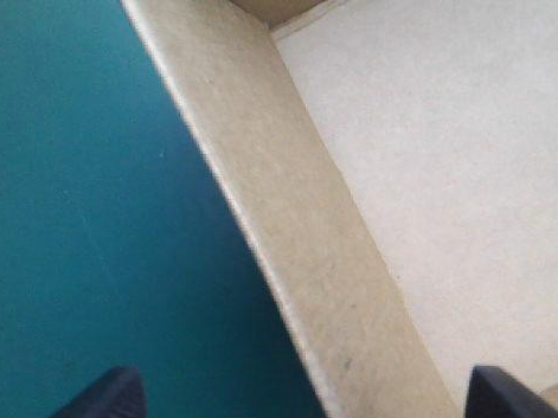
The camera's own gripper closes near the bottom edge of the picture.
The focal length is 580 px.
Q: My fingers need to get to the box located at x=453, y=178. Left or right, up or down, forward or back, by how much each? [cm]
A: right: 5.9 centimetres, up: 1.8 centimetres and forward: 12.8 centimetres
